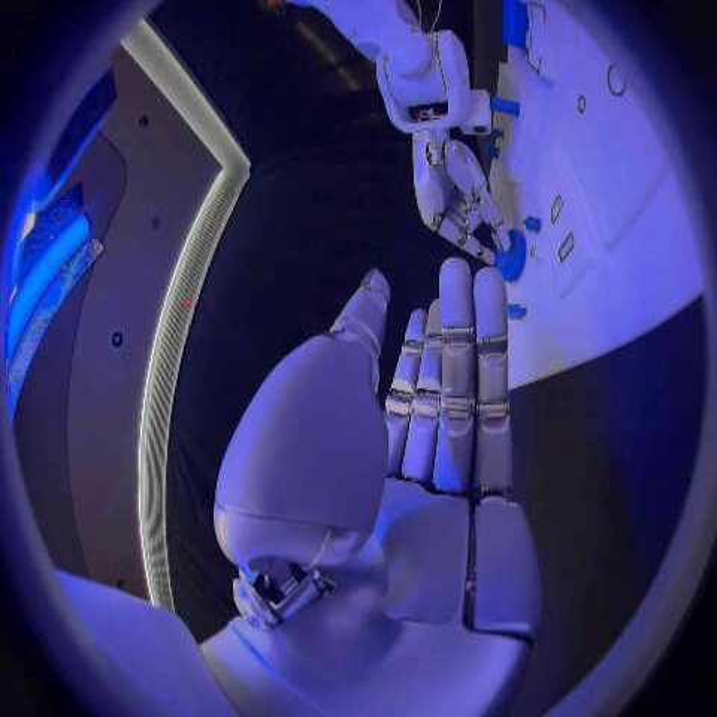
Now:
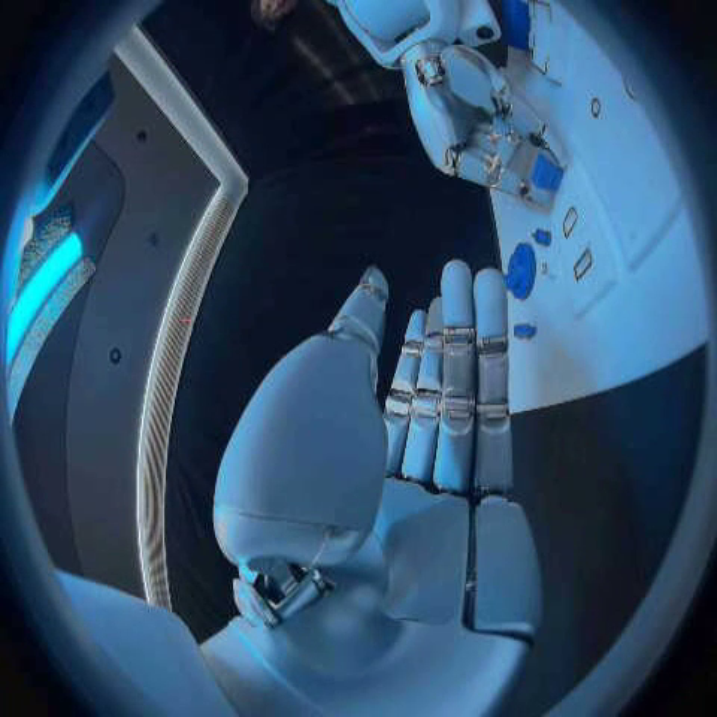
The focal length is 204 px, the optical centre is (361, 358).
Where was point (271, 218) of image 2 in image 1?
[272, 203]
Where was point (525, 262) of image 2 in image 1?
[516, 247]
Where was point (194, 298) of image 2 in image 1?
[196, 282]
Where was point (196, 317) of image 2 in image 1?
[197, 301]
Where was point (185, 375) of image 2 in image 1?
[186, 359]
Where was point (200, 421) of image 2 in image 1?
[201, 404]
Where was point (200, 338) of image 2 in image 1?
[202, 322]
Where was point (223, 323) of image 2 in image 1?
[224, 306]
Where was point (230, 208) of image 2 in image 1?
[232, 192]
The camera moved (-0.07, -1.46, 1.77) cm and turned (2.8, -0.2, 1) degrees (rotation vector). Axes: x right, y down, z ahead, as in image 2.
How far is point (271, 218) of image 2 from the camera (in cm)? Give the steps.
In image 1: (272, 203)
Lens distortion: too large to triangulate
Estimated depth ≈ 103.6 cm
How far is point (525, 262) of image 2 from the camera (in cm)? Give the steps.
In image 1: (516, 247)
Lens distortion: too large to triangulate
Estimated depth ≈ 19.6 cm
